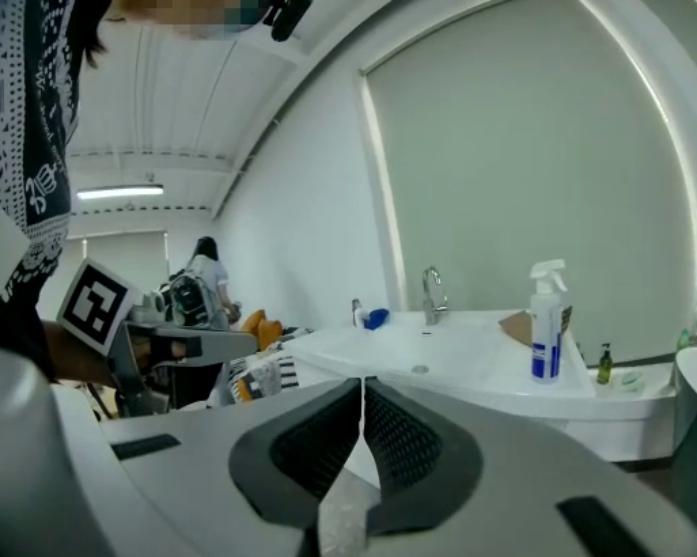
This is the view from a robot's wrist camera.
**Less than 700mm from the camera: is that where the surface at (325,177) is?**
Nope

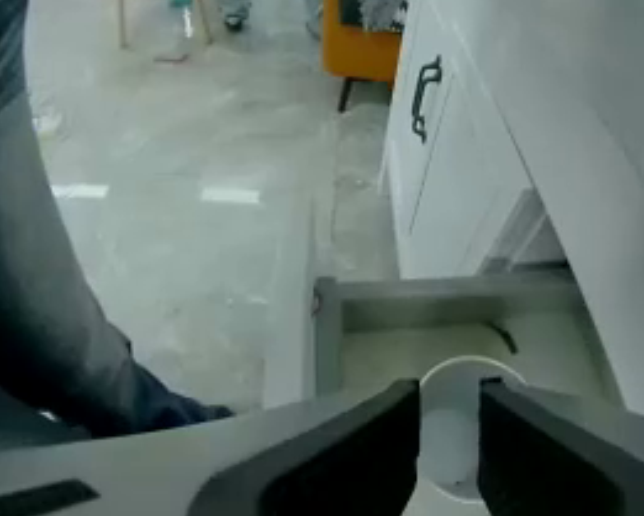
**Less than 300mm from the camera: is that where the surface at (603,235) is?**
Yep

